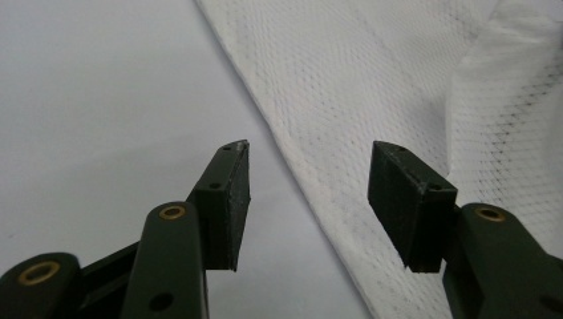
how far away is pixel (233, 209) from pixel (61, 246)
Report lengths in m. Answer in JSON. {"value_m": 0.089}
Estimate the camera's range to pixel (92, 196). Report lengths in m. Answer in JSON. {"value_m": 0.129}
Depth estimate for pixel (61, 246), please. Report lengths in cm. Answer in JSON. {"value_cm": 11.8}
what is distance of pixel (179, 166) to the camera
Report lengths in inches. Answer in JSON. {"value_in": 5.8}
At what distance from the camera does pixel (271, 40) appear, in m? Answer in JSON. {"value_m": 0.202}
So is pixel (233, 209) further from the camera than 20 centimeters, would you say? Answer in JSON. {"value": false}
